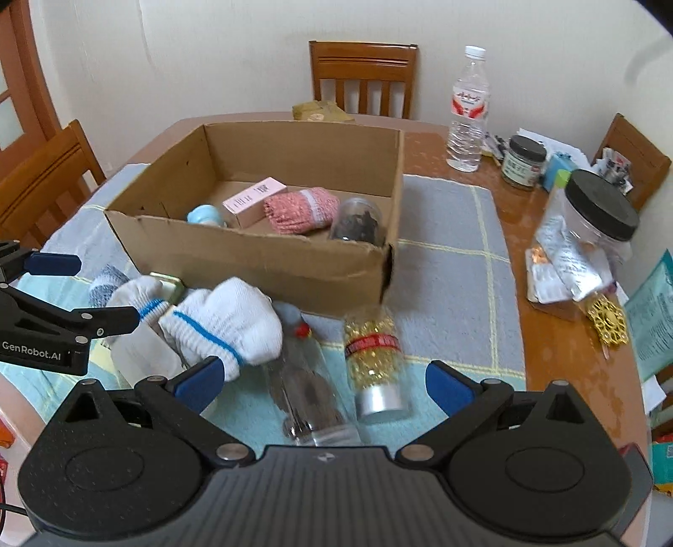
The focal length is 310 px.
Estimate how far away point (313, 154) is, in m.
0.38
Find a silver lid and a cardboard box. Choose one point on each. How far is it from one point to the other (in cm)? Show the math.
Silver lid: at (377, 403), depth ~ 20.4 cm
Cardboard box: at (319, 274), depth ~ 23.6 cm
Offset in the image plane ~ 9.9 cm
Depth offset = 23.6 - 20.4 = 3.2 cm
Total distance = sqrt(offset in the image plane**2 + depth offset**2) = sqrt(9.9**2 + 3.2**2) = 10.4 cm
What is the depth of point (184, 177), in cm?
37.3
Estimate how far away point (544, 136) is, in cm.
90.4
